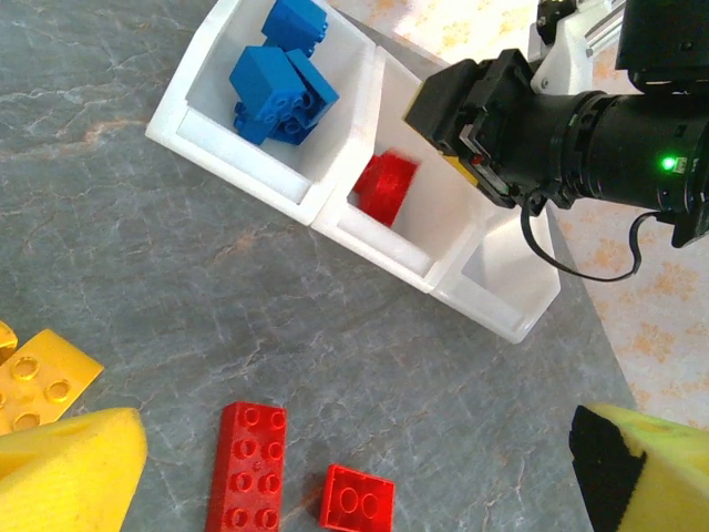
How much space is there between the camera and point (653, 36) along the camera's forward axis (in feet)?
0.63

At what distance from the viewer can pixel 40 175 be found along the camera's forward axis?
9.42 inches

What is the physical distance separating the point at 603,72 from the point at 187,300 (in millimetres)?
754

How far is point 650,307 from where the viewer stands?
63.1 cm

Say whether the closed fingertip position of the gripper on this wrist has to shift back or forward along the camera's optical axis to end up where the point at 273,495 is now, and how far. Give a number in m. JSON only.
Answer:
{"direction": "forward", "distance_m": 0.132}

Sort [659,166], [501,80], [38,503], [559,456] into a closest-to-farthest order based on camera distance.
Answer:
[38,503]
[659,166]
[501,80]
[559,456]

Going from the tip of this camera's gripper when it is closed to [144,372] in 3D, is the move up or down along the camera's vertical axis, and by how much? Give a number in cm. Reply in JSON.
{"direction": "down", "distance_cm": 2.2}

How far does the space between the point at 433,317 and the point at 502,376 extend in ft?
0.33

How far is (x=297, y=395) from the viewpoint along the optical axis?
281 millimetres

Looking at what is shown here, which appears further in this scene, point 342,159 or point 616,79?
point 616,79

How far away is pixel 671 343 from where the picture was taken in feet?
2.00

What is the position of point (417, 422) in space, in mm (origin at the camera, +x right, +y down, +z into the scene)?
(52, 120, 334)

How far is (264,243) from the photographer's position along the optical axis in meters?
0.32

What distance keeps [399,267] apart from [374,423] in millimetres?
119

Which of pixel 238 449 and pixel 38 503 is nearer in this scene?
pixel 38 503

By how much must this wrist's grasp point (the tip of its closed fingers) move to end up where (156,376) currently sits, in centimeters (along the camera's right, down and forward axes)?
(-10.5, 2.4, 14.0)

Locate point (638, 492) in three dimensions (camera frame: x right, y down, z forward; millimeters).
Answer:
(47, 36, 69)

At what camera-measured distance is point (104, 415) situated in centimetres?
8.7

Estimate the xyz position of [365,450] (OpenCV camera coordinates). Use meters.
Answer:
(0.011, 0.125, 0.295)

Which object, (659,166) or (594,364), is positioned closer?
(659,166)

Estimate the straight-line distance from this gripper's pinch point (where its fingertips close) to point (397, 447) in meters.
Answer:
0.24

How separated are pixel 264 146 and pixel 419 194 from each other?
0.533ft

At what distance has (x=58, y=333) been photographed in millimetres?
214

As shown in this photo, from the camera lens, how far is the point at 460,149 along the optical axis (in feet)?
0.93

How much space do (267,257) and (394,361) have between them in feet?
0.43

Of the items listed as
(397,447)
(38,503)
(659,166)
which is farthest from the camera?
(397,447)

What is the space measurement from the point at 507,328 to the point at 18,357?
36.3cm
